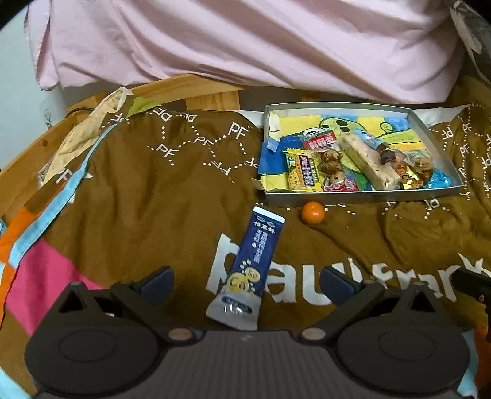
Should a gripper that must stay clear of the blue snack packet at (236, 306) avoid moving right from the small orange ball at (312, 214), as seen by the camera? No.
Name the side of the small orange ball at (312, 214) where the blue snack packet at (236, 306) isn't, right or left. Right.
